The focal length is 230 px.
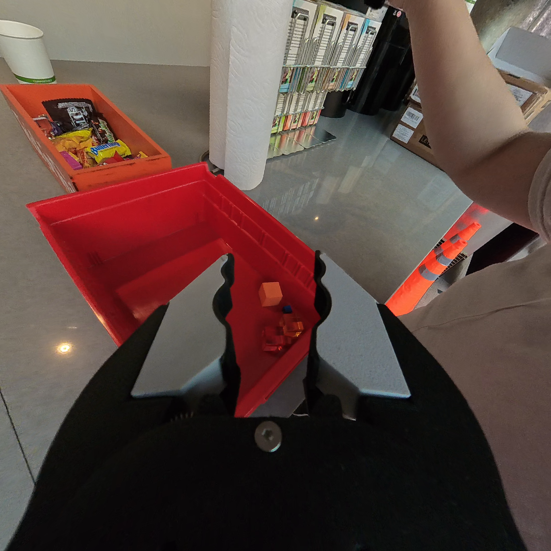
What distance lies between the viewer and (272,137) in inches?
26.42

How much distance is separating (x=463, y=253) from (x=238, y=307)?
212.5cm

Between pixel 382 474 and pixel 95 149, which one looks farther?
pixel 95 149

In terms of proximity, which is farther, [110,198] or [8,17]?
[8,17]

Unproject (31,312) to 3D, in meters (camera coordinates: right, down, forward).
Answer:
(-0.282, 0.043, 0.267)

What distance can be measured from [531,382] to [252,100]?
0.439 m

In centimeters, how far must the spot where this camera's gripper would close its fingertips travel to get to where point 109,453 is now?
12.1

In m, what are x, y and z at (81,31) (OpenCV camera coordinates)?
(-0.549, -0.691, 0.655)

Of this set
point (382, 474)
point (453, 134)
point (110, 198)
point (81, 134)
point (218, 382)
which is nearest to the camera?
point (382, 474)

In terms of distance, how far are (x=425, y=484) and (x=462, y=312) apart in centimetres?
23.3

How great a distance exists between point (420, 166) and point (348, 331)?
0.976 m

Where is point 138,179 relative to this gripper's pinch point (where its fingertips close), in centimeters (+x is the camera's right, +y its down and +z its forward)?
(-17.2, -10.7, 13.9)

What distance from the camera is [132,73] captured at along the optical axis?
0.725m

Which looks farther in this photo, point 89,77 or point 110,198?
point 89,77

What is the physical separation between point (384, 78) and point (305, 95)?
1.779 feet

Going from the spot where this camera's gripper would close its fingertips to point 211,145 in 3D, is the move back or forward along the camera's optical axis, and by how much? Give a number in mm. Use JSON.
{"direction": "forward", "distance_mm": 326}

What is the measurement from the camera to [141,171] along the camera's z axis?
12.77 inches

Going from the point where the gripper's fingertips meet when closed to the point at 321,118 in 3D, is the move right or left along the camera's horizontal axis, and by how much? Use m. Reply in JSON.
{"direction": "right", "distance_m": 0.177}

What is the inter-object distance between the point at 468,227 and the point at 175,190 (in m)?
1.828

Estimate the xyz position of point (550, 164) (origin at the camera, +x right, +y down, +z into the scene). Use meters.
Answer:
(0.304, -0.122, 0.255)

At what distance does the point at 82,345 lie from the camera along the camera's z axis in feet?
0.851

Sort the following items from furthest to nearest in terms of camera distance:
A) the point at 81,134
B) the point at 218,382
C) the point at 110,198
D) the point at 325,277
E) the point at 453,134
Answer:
1. the point at 81,134
2. the point at 453,134
3. the point at 110,198
4. the point at 325,277
5. the point at 218,382

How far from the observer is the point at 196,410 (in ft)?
0.222

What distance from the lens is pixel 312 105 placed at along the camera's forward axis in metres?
0.713

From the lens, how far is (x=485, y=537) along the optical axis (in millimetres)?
40

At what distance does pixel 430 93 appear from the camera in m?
0.327

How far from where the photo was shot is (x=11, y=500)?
185mm
